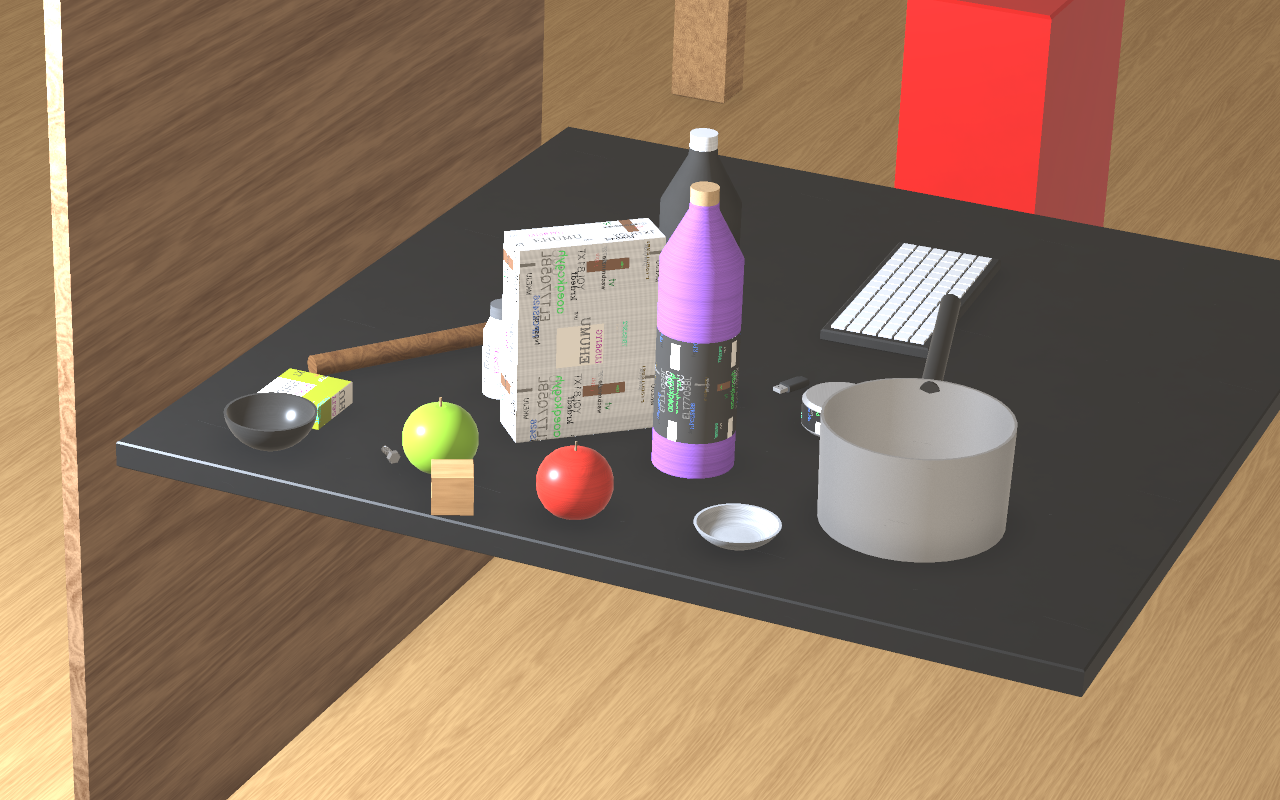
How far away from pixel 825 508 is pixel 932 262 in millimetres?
717

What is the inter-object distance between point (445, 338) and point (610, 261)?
0.320 m

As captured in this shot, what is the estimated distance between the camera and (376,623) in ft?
14.558

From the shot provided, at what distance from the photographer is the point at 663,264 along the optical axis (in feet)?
11.587

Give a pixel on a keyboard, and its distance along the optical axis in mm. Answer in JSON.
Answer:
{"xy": [908, 299], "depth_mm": 4026}

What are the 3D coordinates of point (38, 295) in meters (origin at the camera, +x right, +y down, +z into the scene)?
(-0.970, -0.169, 5.534)

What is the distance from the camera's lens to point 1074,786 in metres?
4.241

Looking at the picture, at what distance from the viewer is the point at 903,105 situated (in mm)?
4610

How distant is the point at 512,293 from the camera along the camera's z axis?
3618 mm

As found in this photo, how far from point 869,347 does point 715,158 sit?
0.378m

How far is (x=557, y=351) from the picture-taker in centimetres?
363.9

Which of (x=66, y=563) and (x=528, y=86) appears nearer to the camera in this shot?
(x=66, y=563)

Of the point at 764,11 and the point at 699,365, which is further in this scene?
the point at 764,11

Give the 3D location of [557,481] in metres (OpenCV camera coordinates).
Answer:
(-0.083, 0.082, 3.466)

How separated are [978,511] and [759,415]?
0.387m

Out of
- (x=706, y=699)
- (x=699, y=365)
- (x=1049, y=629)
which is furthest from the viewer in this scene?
(x=706, y=699)

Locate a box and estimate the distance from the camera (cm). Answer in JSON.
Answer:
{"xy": [579, 329], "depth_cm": 363.7}

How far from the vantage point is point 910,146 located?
462.8 centimetres

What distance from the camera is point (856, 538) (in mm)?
3460
